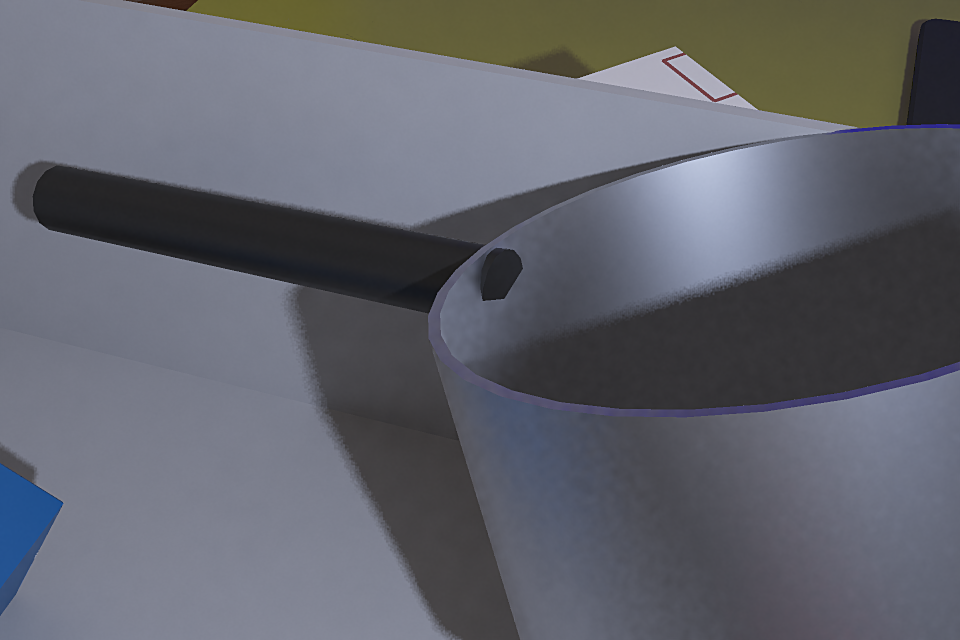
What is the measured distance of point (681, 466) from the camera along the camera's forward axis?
0.27 metres

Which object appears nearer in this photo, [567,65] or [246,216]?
[246,216]

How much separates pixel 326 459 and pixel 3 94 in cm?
17.7

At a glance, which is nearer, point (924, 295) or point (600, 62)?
point (924, 295)

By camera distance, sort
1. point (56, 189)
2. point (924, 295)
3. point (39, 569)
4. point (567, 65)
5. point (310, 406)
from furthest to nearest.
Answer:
1. point (567, 65)
2. point (310, 406)
3. point (39, 569)
4. point (56, 189)
5. point (924, 295)

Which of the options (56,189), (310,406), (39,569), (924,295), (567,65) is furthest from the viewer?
(567,65)

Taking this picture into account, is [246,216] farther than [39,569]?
No

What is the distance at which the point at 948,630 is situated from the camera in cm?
27.8

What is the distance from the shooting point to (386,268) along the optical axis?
1.288 feet

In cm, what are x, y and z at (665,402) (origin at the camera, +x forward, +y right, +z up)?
(43.2, 5.6, -2.5)

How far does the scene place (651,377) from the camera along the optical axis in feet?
1.41

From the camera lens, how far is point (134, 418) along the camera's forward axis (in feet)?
1.83

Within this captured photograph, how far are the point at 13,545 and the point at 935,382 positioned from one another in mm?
289

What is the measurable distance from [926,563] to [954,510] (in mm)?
12

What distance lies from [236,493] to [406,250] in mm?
175

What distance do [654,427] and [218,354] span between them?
1.060 feet

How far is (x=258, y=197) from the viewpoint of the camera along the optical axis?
50.0 centimetres

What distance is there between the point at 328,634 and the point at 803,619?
0.24 metres

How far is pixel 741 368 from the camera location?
43.5 centimetres

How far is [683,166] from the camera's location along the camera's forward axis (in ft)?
1.35

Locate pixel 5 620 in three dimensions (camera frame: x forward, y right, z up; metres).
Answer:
(0.488, -0.162, -0.103)

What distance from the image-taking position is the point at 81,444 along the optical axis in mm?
549

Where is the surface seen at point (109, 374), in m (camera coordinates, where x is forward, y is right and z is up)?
(0.578, -0.150, -0.022)
